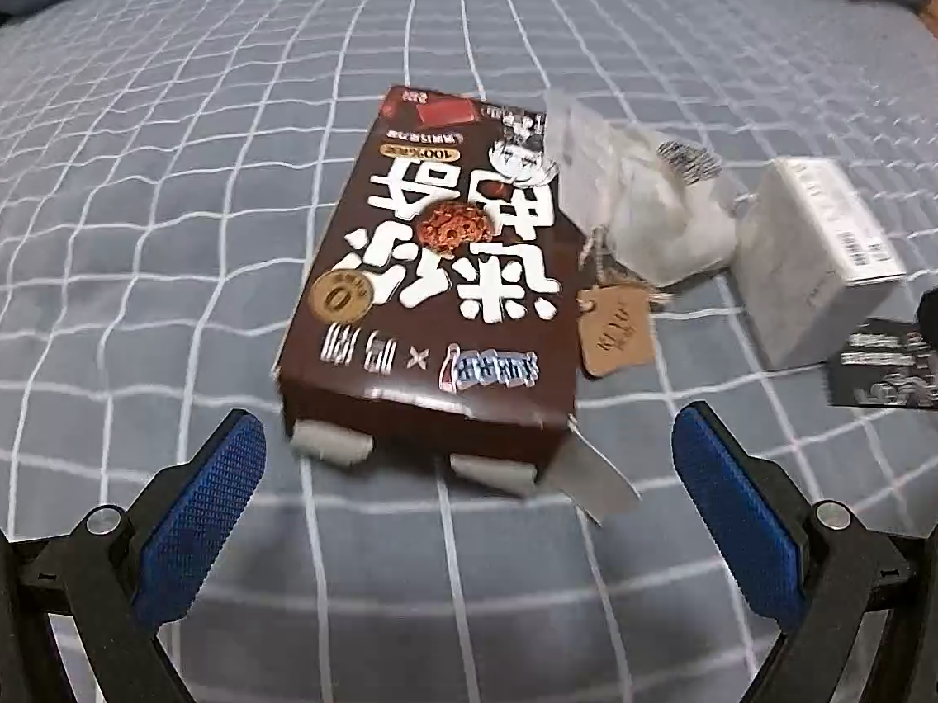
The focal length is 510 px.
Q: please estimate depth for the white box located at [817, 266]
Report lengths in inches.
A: 6.4 in
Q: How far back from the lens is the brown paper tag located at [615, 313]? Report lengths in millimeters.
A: 202 mm
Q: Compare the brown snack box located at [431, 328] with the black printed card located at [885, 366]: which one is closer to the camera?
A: the brown snack box
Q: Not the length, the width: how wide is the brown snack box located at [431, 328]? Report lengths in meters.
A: 0.089 m
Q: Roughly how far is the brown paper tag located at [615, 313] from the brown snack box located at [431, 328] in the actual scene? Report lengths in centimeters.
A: 8.6 cm
